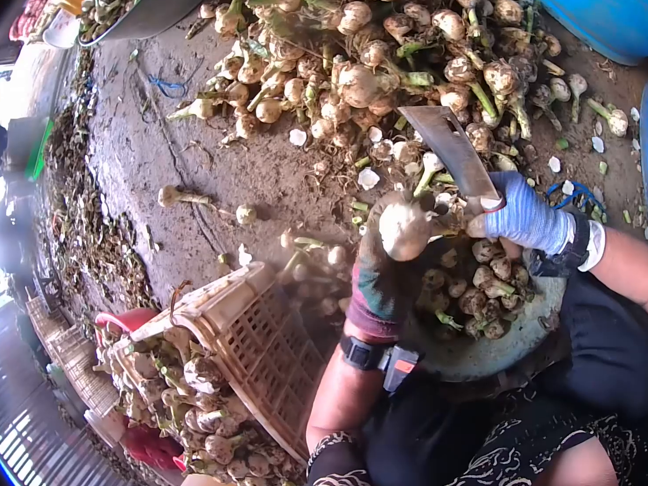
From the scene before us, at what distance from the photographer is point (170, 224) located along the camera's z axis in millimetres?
620

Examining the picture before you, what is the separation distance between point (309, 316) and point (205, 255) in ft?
0.969

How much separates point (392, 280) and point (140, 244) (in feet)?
2.460

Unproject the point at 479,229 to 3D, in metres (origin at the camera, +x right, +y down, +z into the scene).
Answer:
(0.156, -0.014, 0.240)

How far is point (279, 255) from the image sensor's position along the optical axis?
583 millimetres

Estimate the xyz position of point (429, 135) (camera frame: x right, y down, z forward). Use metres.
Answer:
(0.089, -0.095, 0.208)

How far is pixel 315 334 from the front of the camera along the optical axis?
0.595m

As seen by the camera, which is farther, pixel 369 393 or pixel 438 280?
pixel 438 280

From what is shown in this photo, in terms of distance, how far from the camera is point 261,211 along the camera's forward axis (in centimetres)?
56.5

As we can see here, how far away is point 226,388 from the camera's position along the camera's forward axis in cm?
37.7

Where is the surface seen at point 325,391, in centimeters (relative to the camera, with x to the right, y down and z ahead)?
(-0.1, 18.9, 30.6)

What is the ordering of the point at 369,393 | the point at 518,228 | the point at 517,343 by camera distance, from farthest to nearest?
the point at 517,343 > the point at 369,393 > the point at 518,228

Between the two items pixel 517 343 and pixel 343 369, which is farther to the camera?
pixel 517 343

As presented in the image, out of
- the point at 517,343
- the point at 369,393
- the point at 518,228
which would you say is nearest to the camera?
the point at 518,228

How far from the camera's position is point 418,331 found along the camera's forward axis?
490 mm

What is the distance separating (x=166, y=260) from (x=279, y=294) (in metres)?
0.363

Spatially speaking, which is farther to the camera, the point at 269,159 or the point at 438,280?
the point at 269,159

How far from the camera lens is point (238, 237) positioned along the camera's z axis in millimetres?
595

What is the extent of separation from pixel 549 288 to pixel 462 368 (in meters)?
0.233

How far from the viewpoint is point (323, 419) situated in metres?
0.289

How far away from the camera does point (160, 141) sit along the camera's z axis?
576 mm

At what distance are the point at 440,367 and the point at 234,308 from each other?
1.300 ft

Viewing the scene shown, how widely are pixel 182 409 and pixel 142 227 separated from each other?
514mm
